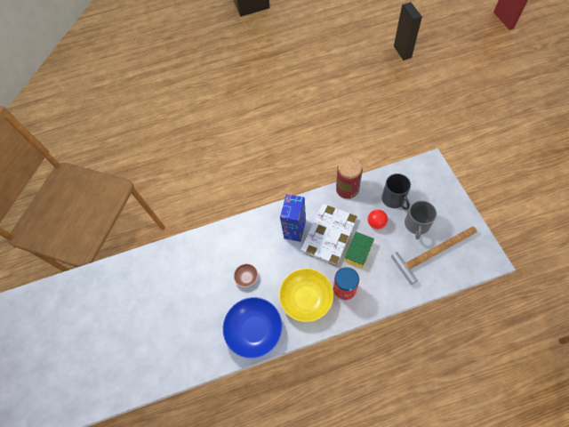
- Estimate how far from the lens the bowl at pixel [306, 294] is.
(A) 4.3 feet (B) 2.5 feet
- A
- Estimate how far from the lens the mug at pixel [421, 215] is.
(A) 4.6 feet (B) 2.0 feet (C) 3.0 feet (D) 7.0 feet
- A
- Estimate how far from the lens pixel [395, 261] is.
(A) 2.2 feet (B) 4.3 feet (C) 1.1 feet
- B
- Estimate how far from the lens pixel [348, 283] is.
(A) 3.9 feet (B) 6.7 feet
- A
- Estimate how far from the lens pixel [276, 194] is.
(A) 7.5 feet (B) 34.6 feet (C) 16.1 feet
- A
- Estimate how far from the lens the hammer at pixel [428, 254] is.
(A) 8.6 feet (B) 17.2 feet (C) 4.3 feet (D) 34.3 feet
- C
